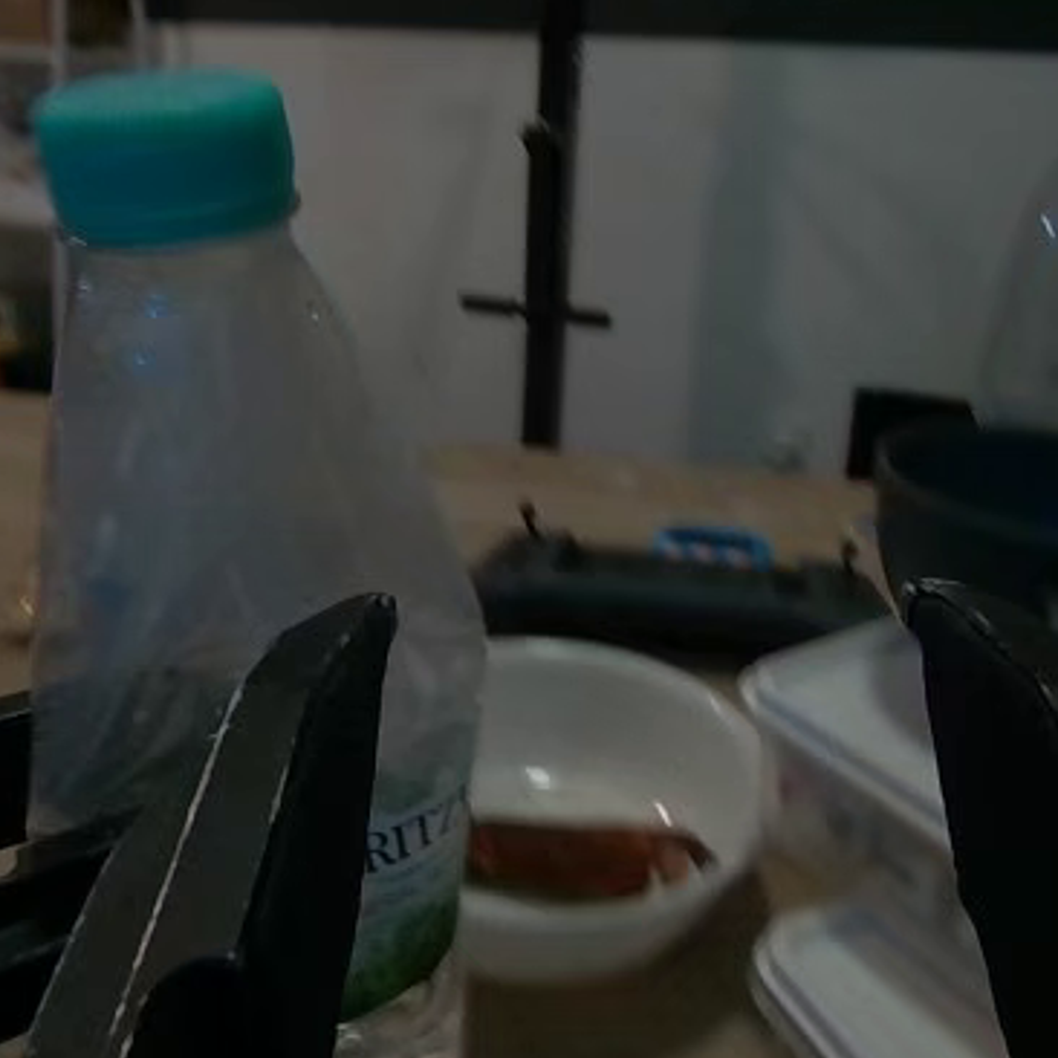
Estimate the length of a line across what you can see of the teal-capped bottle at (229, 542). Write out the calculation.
Real span ≈ 6.0 cm
Edge pixels: (43, 542), (453, 544)
Span in pixels = √((453 − 43)² + (544 − 542)²) = 410 px
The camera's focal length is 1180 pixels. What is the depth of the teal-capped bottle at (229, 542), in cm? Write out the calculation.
Depth = focal length × real span / span in pixels = 1180 × 6.0 / 410 = 17.3 cm
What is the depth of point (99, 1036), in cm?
6.2
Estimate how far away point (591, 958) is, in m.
0.332
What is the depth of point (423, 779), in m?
0.189
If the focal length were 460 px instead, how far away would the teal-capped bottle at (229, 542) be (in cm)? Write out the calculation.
Depth = focal length × real span / span in pixels = 460 × 6.0 / 410 = 6.7 cm
